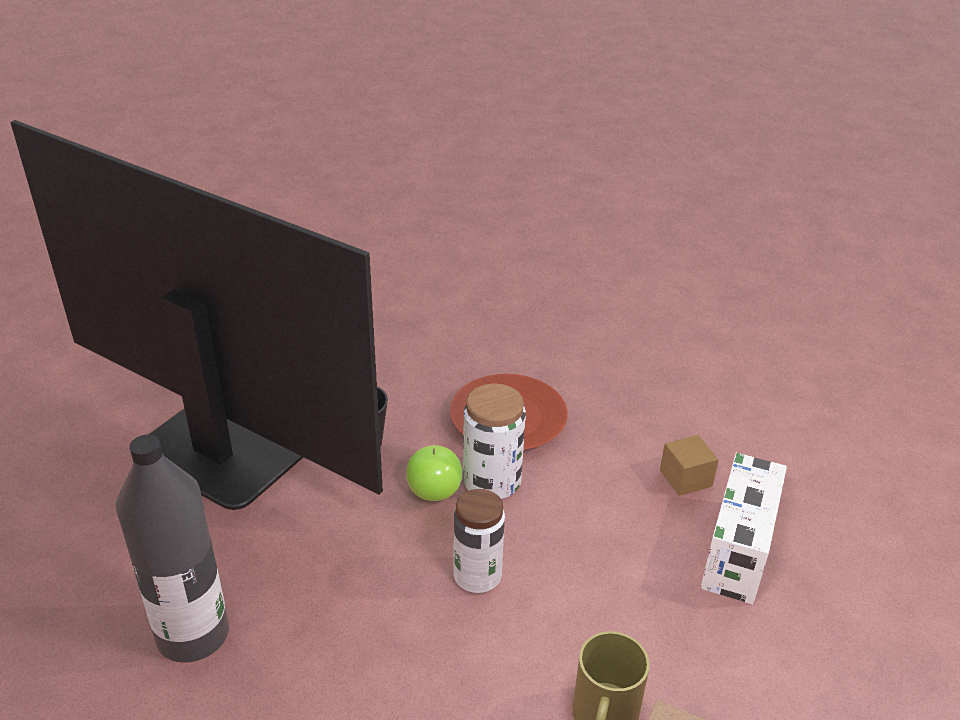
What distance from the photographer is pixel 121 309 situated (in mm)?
1398

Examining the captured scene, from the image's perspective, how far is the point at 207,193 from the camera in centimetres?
116.0

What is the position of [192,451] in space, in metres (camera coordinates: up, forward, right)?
(-0.134, 1.440, -0.421)

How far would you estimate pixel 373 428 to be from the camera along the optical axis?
1.215m

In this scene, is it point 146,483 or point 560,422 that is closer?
point 146,483

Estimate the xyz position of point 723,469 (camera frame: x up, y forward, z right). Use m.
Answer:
(-0.161, 1.447, 0.358)

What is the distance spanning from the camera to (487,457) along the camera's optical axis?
4.372 feet

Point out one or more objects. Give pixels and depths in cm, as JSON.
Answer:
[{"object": "jar", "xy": [493, 439], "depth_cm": 131.1}, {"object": "bottle", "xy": [172, 554], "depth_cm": 105.6}]

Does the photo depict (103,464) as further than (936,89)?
No

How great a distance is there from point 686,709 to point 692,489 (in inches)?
13.94

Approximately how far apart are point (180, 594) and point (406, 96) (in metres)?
1.693

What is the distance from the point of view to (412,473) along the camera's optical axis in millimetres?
1351

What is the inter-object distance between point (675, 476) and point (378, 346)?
0.557 metres

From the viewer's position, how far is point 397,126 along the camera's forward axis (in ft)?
7.739

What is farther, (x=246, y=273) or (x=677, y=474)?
(x=677, y=474)

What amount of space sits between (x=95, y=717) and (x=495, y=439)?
0.579m

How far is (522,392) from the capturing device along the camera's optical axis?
1.567 metres

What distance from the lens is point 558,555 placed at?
131.1 cm
